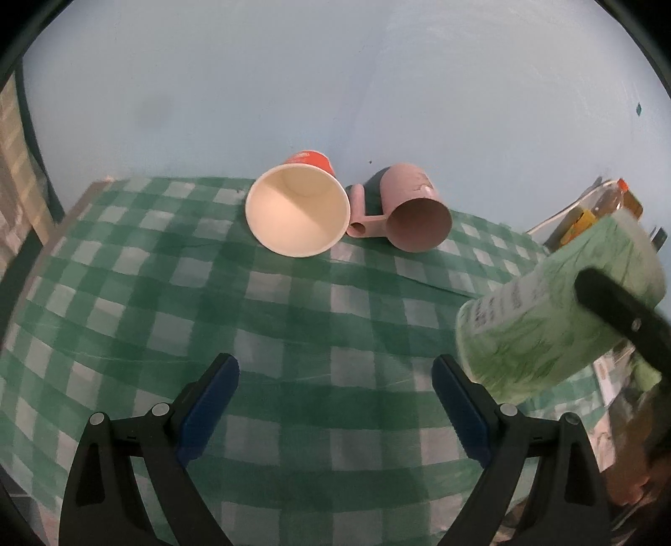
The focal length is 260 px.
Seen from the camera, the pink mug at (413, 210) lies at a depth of three hundred two millimetres.
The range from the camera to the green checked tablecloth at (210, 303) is one hundred eighty-five millimetres.
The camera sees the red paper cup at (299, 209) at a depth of two hundred forty-four millimetres.
